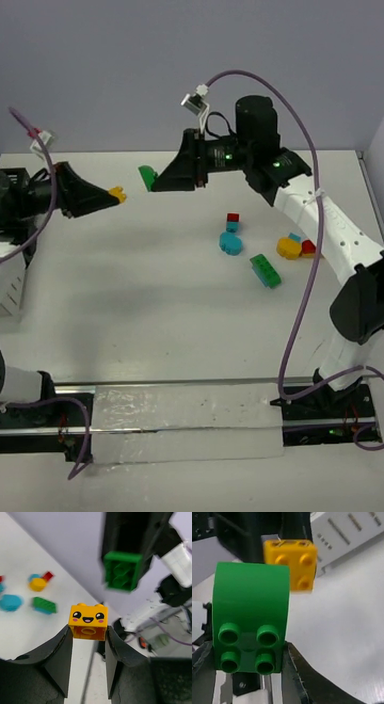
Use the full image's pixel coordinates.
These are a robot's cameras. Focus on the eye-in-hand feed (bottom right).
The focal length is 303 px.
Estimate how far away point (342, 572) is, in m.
0.59
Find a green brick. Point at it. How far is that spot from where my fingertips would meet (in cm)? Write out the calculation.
Where the fingertips would meet: at (248, 647), depth: about 14.9 cm
Green brick: at (251, 615), depth: about 12.8 cm
Forward = object depth - fingertip depth = 12.8 - 14.9 = -2.1 cm
Right of the fingertips: about 0.2 cm
Down from the fingertips: about -1.6 cm
Straight-line distance = sqrt(forward^2 + right^2 + down^2) = sqrt((-2.1)^2 + 0.2^2 + (-1.6)^2) = 2.6 cm
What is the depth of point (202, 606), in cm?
57.0
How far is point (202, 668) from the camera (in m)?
0.11
